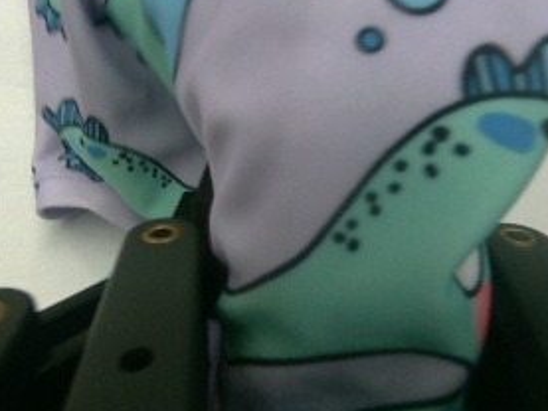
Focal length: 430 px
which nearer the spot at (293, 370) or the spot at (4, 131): spot at (293, 370)
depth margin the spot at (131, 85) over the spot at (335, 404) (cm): 3
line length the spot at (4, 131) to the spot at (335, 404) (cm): 13
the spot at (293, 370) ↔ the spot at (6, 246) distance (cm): 10
